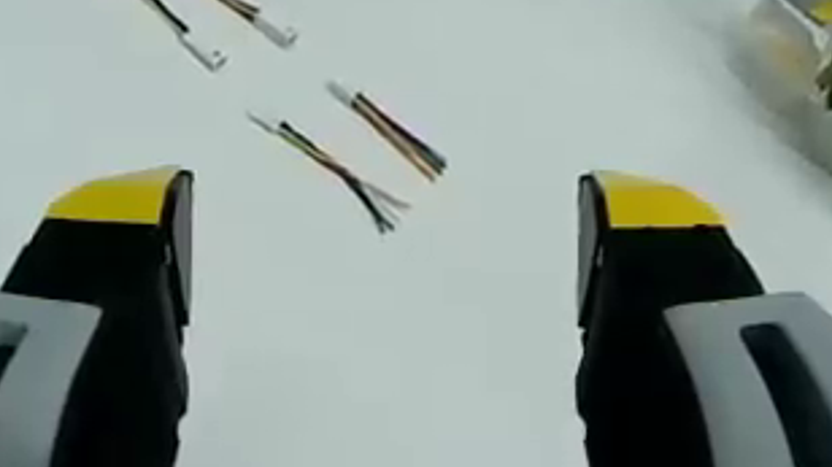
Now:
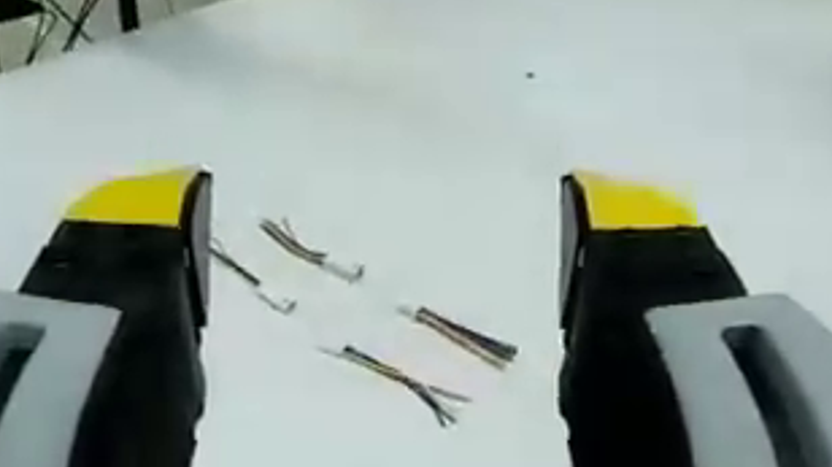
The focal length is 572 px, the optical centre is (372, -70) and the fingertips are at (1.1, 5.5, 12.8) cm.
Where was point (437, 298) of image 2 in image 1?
[371, 88]
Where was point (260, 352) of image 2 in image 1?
[188, 113]
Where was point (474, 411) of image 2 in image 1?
[411, 219]
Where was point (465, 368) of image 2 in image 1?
[401, 172]
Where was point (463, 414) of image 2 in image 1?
[401, 222]
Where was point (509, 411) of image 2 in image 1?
[443, 224]
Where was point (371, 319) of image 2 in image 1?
[305, 95]
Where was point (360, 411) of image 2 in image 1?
[299, 202]
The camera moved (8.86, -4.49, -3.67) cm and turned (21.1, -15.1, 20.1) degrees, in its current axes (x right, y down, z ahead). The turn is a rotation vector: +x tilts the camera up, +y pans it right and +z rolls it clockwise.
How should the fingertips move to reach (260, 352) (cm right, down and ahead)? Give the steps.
In image 1: (188, 113)
Lens distortion: too large to triangulate
Depth by eye: about 25.3 cm
Right of the camera: about -6.3 cm
Down from the camera: about 23.8 cm
From the fingertips = (right, down, depth) - fingertips = (-6.3, 23.8, 25.3) - (1.1, 5.5, 12.8) = (-7.4, 18.3, 12.5) cm
Would closing now pinch that exact spot? no
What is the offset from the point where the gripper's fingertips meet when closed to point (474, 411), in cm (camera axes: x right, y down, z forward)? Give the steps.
In image 1: (411, 219)
Lens distortion: large, but it has little effect on this depth
Without the rotation = (411, 219) rotated by (-21.1, 15.1, -20.1) degrees = (802, 527)
Disparity in x = 802 - 474 = 328 px
Pixels from centre = 802 - 372 = 430 px
Depth = (focal length * move right - pixels from centre * move ahead) / disparity = (572 * 8.86 - 430 * (-3.67)) / 328 = (5067.92 - (-1578.1)) / 328 = 6646.02 / 328 = 20.3 cm
Right of the camera: about 5.0 cm
Down from the camera: about 23.7 cm
From the fingertips = (right, down, depth) - fingertips = (5.0, 23.7, 20.3) - (1.1, 5.5, 12.8) = (3.9, 18.2, 7.5) cm
Would closing now pinch that exact spot? no
